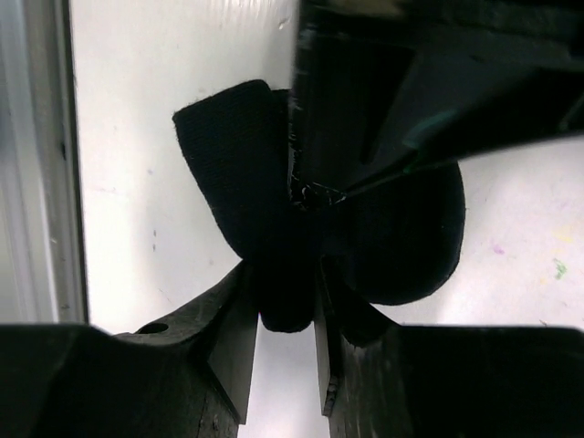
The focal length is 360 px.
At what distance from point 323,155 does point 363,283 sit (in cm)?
6.2

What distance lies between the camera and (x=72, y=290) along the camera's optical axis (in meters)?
0.182

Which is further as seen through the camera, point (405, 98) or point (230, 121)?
point (230, 121)

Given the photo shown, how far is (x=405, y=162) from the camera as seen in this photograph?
10.8cm

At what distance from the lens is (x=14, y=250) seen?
171 millimetres

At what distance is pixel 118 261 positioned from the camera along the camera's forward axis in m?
0.171

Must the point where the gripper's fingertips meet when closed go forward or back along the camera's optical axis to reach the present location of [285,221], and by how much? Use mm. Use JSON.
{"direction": "back", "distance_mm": 24}

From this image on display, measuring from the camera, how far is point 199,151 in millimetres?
117

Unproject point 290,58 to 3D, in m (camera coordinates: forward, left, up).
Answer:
(0.129, 0.003, 0.057)

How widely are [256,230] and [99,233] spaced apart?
0.088 metres

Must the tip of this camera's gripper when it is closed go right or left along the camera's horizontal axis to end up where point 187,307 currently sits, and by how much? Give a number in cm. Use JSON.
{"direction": "left", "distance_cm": 2.3}

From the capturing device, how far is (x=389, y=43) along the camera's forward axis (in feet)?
0.212

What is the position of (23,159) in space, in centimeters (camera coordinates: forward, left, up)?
(15.1, 11.8, 2.5)

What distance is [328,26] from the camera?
6.3cm

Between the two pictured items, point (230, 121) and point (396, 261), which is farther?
point (396, 261)

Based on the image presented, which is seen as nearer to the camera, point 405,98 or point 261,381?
point 405,98

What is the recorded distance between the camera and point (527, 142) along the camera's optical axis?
0.276 ft

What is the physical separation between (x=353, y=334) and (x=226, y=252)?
104mm

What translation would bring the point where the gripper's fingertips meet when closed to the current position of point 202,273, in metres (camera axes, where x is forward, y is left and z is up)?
(0.021, 0.041, -0.008)

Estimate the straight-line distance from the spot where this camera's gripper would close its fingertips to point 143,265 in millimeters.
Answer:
73

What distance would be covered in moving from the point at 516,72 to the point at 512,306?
128 millimetres

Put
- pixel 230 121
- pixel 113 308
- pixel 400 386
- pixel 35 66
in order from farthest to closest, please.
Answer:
pixel 113 308
pixel 35 66
pixel 230 121
pixel 400 386

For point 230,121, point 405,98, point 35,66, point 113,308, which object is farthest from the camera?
point 113,308

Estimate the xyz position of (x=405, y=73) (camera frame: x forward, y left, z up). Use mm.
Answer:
(75, -22, 30)

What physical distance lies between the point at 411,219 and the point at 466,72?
0.234ft

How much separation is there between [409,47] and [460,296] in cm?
13.2

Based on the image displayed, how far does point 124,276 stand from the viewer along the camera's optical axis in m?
0.175
